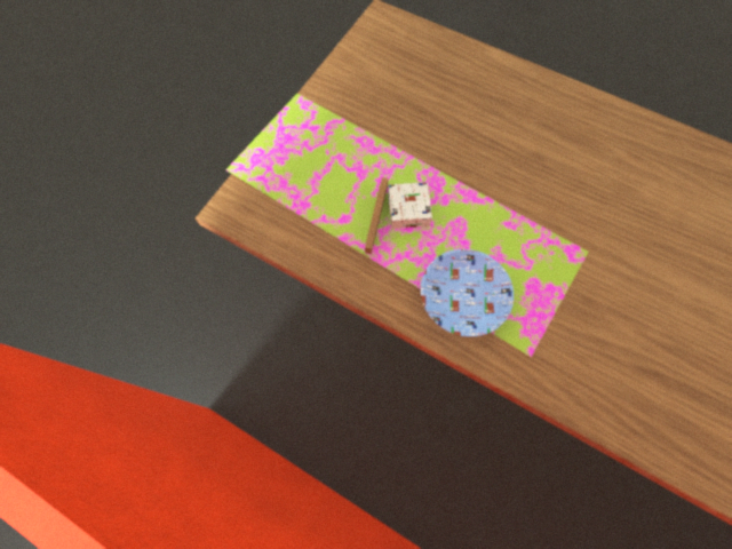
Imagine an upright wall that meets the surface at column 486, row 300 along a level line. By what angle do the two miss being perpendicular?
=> roughly 0°
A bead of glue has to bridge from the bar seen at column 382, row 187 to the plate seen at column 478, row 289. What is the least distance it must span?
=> roughly 95 millimetres
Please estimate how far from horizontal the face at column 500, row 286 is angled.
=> roughly 32°
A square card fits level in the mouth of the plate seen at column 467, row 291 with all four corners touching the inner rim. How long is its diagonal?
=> roughly 140 millimetres
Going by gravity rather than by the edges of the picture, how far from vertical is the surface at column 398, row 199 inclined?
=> roughly 90°
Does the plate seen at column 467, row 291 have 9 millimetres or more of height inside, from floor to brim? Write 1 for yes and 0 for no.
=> 1
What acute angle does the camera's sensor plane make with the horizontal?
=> roughly 22°
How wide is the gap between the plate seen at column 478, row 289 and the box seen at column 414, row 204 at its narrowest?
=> roughly 61 millimetres
